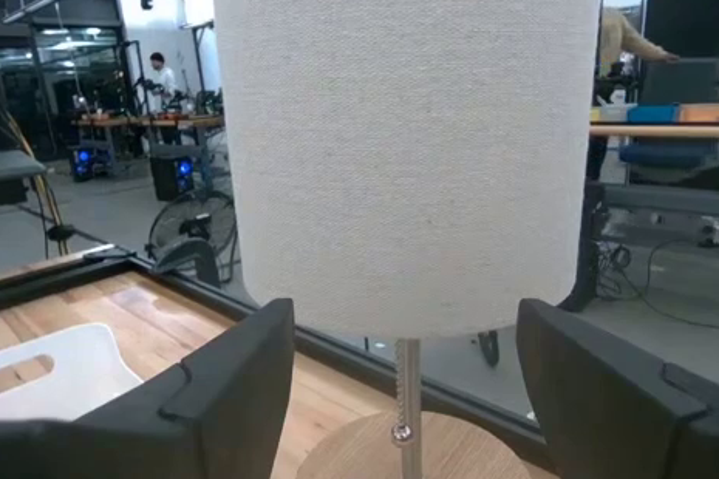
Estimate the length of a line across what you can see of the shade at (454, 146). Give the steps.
Physical size ~ 13.5 cm
Edge pixels: (229, 146), (585, 146)
Size in the image = 585 - 229 = 356 px
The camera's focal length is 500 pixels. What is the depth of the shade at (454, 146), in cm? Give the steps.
Depth = focal length * physical size / size in the image = 500 * 13.5 / 356 = 19.0 cm
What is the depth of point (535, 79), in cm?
17.5
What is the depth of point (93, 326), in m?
0.395
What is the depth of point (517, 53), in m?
0.172
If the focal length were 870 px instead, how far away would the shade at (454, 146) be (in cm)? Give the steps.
Depth = focal length * physical size / size in the image = 870 * 13.5 / 356 = 33.0 cm
